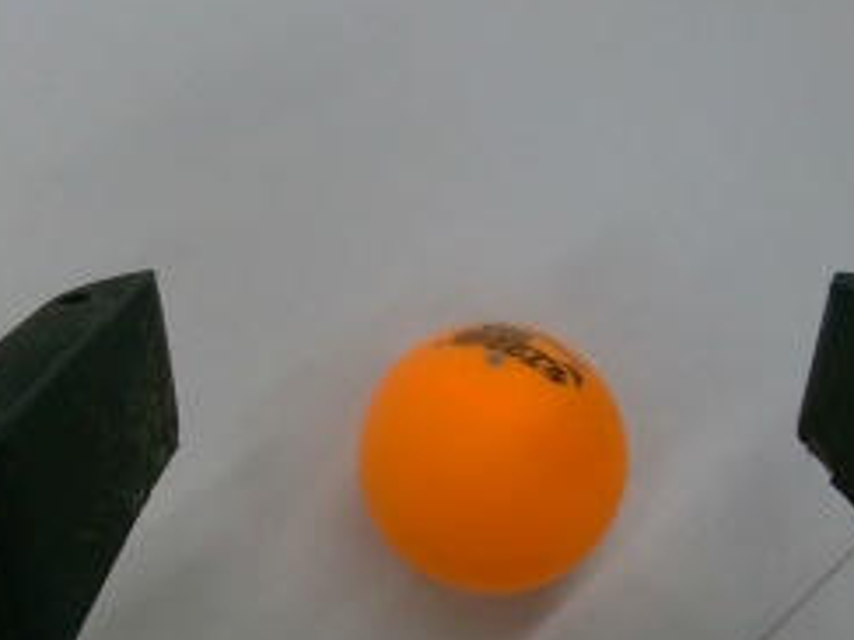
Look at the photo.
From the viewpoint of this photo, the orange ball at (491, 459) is 10 cm away.
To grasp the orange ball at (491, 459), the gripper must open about 4 cm.
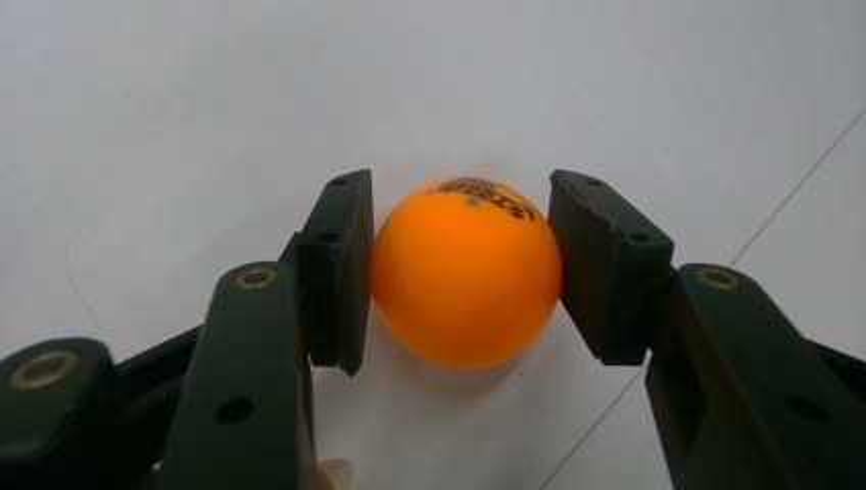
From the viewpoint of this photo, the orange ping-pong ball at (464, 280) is 8 cm away.
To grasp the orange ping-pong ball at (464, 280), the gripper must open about 4 cm.
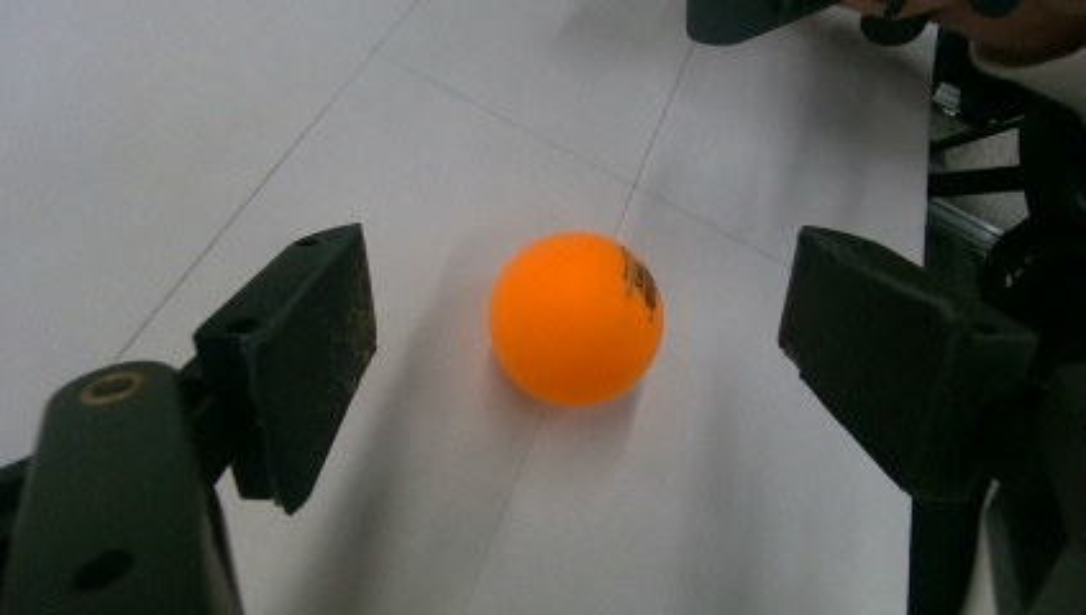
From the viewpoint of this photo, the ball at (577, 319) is 11 cm away.
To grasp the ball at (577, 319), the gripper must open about 4 cm.
